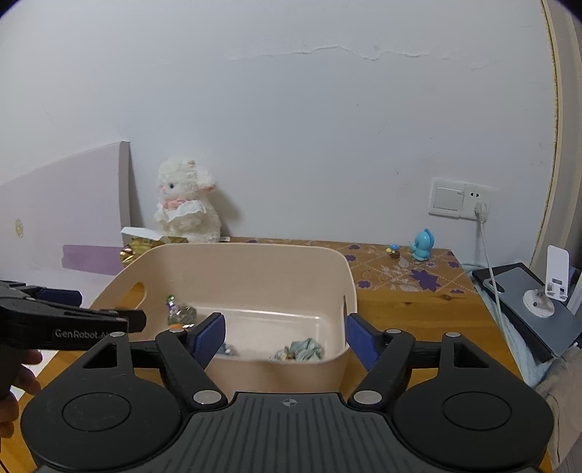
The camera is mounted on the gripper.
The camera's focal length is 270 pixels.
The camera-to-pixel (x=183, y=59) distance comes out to 50 cm.
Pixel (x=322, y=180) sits 60 cm from the camera.
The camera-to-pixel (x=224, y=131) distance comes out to 58 cm.
